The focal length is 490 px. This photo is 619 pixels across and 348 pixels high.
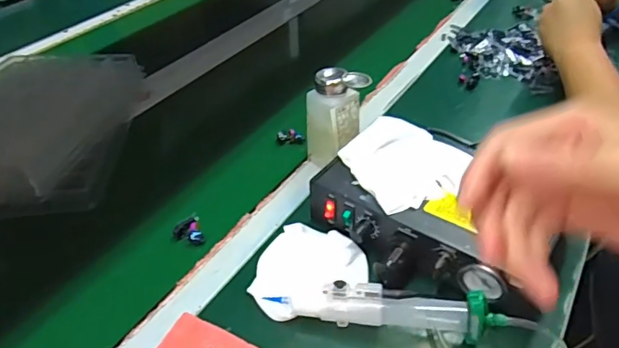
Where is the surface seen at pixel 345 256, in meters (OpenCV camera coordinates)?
(0.036, 0.084, 0.499)

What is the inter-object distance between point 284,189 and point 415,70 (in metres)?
0.369

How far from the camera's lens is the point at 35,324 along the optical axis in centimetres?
48.6

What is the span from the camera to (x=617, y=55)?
0.832 meters

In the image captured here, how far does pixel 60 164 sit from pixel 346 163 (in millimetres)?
348

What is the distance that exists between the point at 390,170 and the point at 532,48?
0.481 metres

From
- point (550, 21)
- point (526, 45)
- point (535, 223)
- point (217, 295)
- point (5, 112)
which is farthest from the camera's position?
point (526, 45)

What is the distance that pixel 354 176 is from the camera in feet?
1.716

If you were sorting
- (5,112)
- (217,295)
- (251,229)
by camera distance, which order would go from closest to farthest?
(217,295) < (251,229) < (5,112)

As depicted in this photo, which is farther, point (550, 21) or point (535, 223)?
point (550, 21)

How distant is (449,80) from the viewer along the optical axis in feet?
2.635

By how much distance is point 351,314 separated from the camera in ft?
1.437

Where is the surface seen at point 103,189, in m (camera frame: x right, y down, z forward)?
(-0.273, 0.021, 0.632)

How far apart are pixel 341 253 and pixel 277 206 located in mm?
115

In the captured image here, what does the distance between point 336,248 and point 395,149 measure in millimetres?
138

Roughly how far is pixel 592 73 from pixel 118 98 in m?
0.653

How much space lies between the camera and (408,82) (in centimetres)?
81.0

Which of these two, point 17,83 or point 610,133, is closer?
point 610,133

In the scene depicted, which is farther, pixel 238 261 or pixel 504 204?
pixel 238 261

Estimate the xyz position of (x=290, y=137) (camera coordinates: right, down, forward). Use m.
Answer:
(-0.028, -0.052, 0.687)

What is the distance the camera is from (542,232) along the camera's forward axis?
0.239 meters

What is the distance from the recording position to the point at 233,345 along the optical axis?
1.412 feet

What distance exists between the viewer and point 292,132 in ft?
2.263
